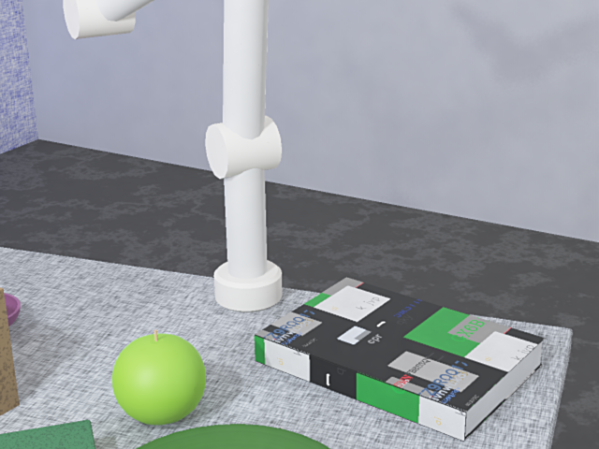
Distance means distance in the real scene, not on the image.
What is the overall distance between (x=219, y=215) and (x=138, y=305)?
254.4cm

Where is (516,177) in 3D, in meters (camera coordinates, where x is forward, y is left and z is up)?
(3.455, -0.743, 0.162)

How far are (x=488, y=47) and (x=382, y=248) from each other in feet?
2.476

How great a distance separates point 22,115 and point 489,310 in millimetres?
2415

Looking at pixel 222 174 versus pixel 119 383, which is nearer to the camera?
pixel 119 383

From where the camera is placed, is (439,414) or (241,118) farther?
(241,118)

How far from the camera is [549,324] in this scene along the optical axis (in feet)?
9.387

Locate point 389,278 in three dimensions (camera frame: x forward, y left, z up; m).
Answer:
(3.152, -0.282, -0.168)

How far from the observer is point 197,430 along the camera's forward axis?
0.848 m

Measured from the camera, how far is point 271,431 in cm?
84.6

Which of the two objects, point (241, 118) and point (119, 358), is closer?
point (119, 358)

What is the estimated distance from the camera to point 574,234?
11.226 feet

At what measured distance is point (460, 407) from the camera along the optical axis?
86.4 centimetres

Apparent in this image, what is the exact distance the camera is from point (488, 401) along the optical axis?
89.9 centimetres

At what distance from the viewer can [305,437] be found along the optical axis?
2.741 feet

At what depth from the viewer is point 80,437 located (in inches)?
32.39

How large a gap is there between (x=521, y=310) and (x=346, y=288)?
196.5 centimetres
